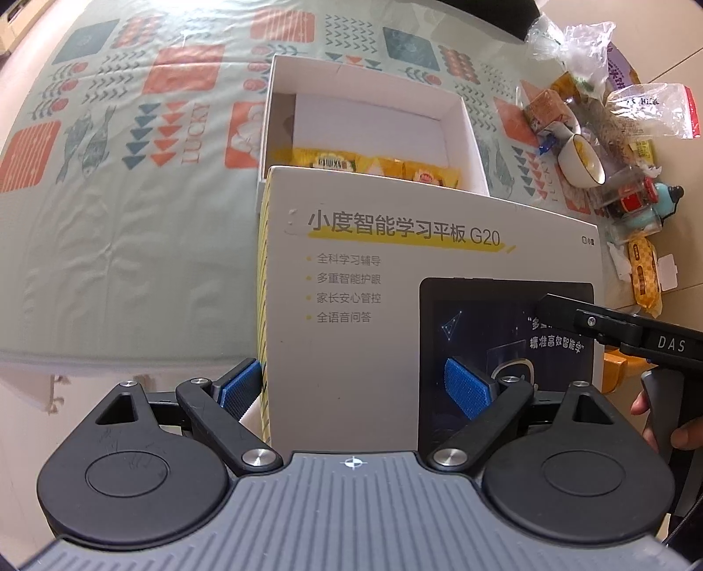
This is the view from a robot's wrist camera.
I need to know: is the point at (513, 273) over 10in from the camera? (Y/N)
N.

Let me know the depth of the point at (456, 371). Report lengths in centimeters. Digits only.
12.8

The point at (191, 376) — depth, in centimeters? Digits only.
26.3

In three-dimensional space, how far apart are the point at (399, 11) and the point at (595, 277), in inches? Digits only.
24.5

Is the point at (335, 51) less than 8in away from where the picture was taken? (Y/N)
N.

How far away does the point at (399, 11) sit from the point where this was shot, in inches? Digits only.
19.2

